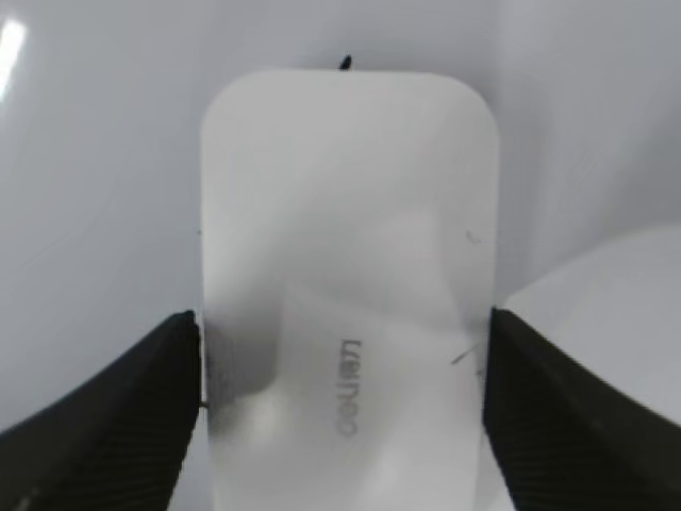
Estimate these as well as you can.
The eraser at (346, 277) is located 2.2 cm from the end effector's fingertips.
